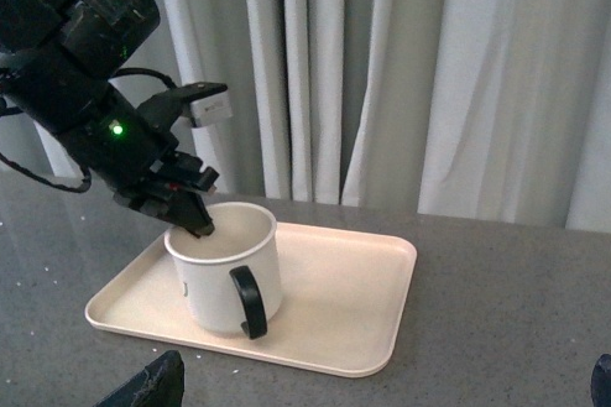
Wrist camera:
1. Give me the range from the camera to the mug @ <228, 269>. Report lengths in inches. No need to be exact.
16 inches
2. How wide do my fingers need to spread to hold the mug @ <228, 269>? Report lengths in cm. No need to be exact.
9 centimetres
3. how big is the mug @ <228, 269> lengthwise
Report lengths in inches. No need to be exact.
5 inches
